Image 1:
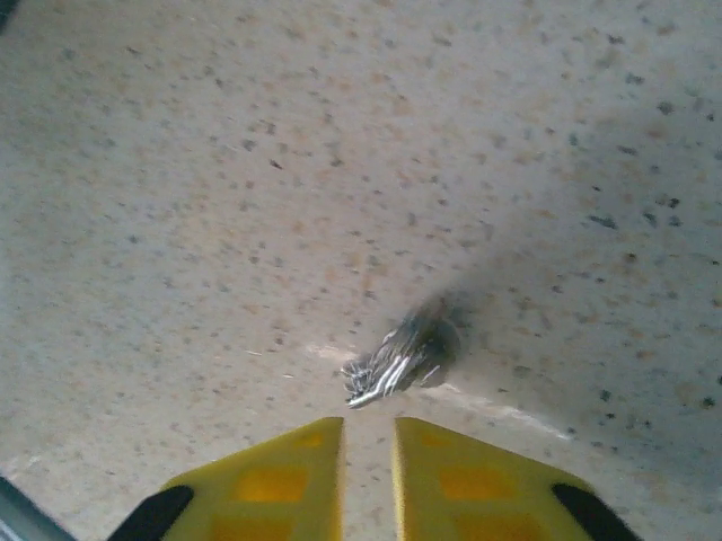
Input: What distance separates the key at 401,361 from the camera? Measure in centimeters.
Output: approx. 11.4 cm
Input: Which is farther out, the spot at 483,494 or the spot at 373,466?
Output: the spot at 373,466
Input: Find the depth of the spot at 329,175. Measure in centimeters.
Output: approx. 11.9 cm
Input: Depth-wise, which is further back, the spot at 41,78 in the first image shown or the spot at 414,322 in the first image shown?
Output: the spot at 41,78 in the first image shown
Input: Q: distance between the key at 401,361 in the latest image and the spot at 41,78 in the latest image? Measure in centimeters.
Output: approx. 18.8 cm
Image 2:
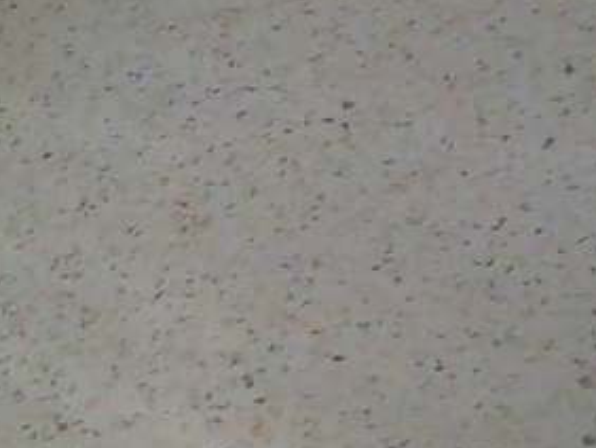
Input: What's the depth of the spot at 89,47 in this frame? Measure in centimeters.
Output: approx. 34.2 cm
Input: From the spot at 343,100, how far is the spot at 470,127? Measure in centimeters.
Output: approx. 4.7 cm
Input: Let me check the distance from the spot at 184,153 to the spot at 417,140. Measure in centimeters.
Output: approx. 8.2 cm
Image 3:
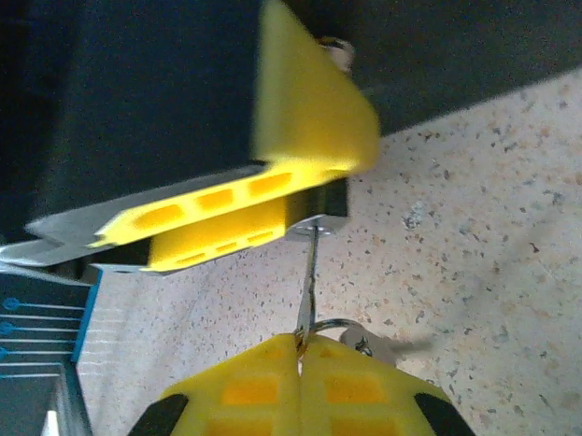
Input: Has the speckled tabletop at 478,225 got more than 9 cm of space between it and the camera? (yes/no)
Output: yes
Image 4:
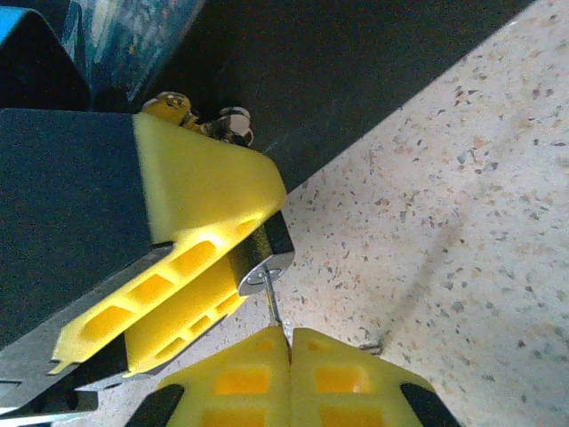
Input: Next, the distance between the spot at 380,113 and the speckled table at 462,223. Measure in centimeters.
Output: approx. 5.1 cm
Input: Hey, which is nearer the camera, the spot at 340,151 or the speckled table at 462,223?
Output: the speckled table at 462,223
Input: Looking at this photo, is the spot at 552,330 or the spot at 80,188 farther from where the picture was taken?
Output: the spot at 552,330
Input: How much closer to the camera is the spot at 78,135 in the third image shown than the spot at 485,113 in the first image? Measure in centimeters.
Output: 3.3 cm
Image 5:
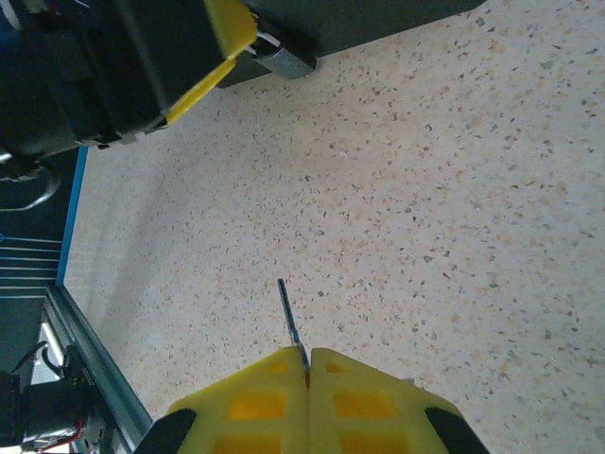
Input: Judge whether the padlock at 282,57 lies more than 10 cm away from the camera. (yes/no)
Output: yes
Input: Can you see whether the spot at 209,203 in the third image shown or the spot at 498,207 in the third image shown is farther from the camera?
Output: the spot at 498,207 in the third image shown
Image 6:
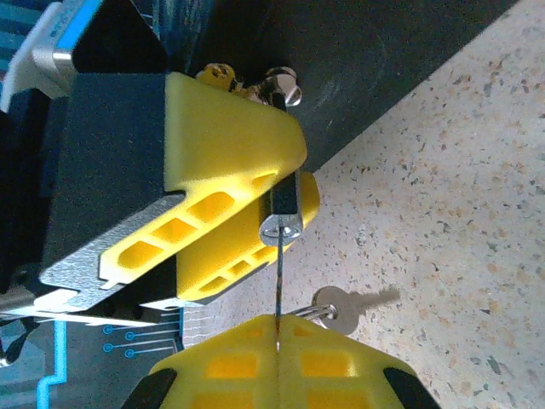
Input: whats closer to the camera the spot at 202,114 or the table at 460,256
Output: the spot at 202,114
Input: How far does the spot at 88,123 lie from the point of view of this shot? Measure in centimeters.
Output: approx. 7.5 cm
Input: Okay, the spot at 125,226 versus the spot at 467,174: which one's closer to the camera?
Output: the spot at 125,226
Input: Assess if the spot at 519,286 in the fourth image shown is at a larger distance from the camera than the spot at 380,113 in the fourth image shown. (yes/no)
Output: no
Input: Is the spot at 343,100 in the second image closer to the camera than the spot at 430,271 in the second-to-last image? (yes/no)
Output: no
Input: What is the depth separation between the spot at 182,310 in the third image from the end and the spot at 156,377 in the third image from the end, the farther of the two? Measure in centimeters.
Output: approx. 16.1 cm
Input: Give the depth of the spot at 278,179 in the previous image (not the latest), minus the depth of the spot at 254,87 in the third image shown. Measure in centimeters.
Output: 19.5 cm
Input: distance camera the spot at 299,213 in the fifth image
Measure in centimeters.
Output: approx. 24.4 cm
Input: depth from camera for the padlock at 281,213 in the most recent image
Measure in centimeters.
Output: approx. 9.1 cm
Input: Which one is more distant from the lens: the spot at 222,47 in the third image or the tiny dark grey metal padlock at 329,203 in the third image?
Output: the tiny dark grey metal padlock at 329,203 in the third image
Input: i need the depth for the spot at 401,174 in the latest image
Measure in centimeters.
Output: approx. 13.8 cm
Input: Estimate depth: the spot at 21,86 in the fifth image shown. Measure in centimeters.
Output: approx. 15.5 cm
